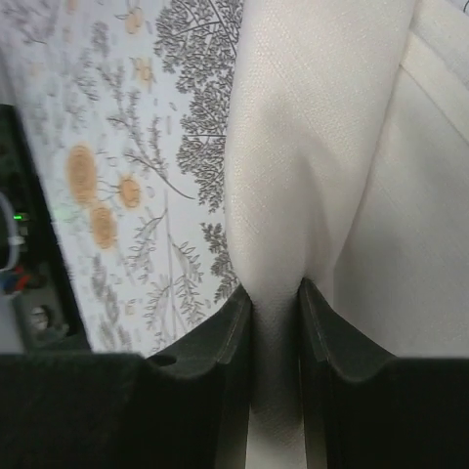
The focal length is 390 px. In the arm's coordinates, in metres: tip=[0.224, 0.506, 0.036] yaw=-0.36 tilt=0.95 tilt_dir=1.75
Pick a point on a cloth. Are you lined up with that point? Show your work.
Cloth: at (408, 171)
Going straight down, the gripper lands at: (301, 281)
Offset right in the image ≈ 0.044 m
Offset up in the image ≈ 0.044 m
Image right, in the arm's axes = (cos(yaw), sin(yaw)) = (cos(-0.36), sin(-0.36)) = (0.936, -0.352)
Image up, in the arm's axes = (-sin(yaw), cos(yaw)) = (0.352, 0.936)
Move = offset right × image right + offset up × image up = 0.044 × (0.936, -0.352) + 0.044 × (0.352, 0.936) = (0.057, 0.026) m
New position = tip + move = (0.224, 0.506) + (0.057, 0.026) = (0.281, 0.532) m
Length of the move = √(0.057² + 0.026²) = 0.063 m
Lined up (within 0.02 m)? 0.063 ≥ 0.02, so no
